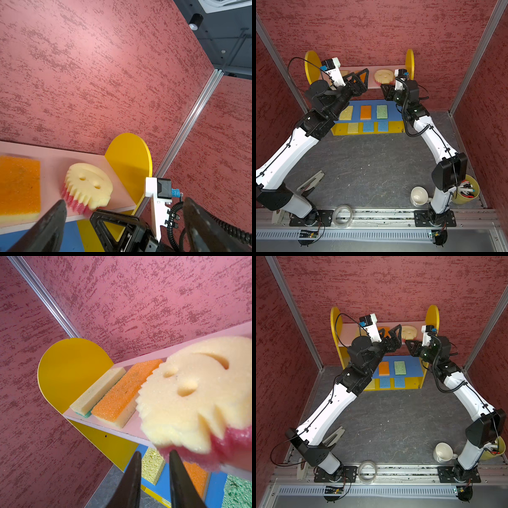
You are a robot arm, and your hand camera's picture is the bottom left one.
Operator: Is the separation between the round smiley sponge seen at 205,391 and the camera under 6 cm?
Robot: Nope.
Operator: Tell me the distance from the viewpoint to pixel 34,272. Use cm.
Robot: 61.1 cm.
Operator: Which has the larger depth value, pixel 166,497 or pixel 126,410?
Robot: Pixel 166,497.
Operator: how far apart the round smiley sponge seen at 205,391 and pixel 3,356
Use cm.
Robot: 70.4 cm.
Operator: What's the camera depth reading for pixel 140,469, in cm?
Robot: 8.5 cm.
